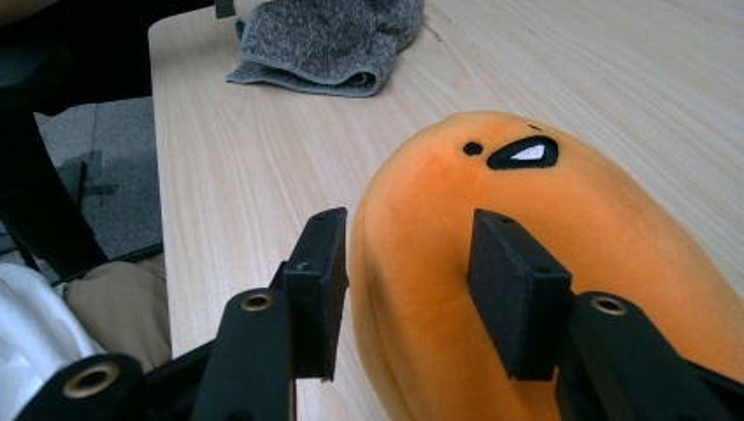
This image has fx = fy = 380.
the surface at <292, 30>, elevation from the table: 4 cm
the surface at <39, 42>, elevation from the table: 5 cm
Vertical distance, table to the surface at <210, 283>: 0 cm
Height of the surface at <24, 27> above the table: 5 cm
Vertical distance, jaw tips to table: 10 cm
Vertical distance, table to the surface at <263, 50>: 4 cm
